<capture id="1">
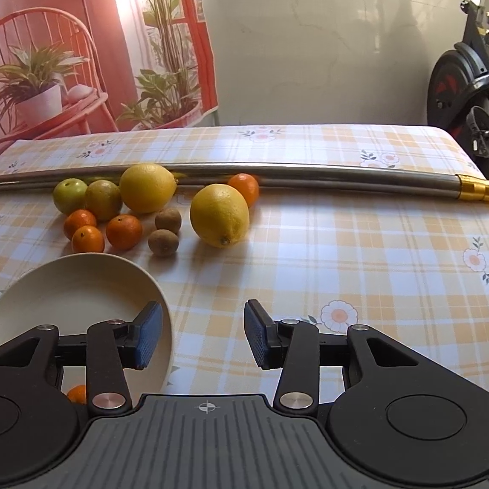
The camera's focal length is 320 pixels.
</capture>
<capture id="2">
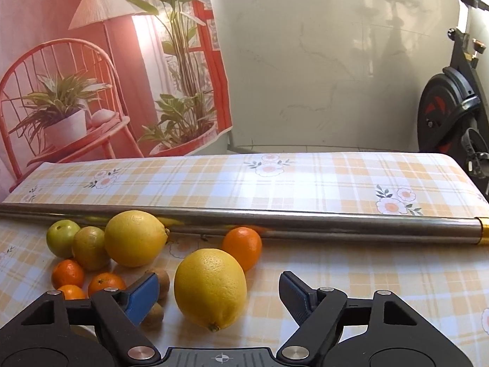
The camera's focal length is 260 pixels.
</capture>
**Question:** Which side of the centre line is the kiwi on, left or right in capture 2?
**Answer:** left

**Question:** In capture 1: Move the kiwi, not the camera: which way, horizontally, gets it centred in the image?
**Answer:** right

